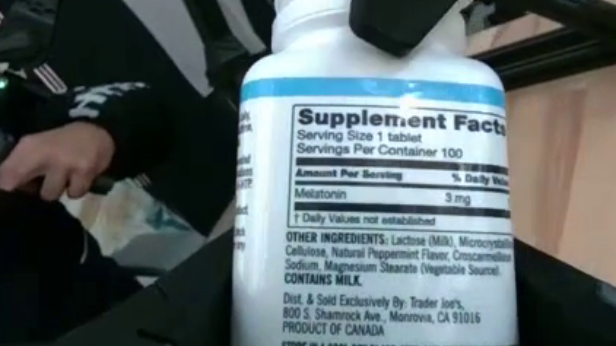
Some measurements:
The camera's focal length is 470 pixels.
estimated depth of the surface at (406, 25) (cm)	8
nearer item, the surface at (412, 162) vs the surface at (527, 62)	surface at (412, 162)
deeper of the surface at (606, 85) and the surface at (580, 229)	surface at (606, 85)
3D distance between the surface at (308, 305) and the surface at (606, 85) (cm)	46
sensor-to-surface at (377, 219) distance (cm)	7
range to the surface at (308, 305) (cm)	7
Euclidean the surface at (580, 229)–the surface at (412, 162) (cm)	29
